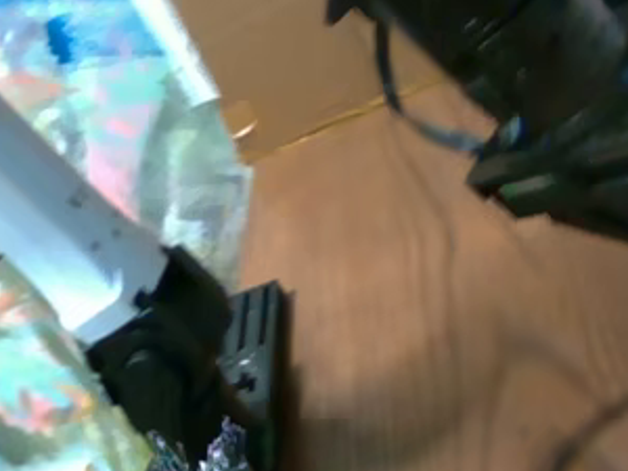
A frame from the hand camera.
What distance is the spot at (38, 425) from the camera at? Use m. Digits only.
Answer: 1.282
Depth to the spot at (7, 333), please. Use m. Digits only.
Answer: 1.164
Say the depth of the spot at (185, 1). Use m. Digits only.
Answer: 0.857
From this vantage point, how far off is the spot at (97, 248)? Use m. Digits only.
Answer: 0.355
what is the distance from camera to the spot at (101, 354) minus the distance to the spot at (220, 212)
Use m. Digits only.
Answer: -0.652
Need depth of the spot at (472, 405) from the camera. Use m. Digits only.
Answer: 0.453
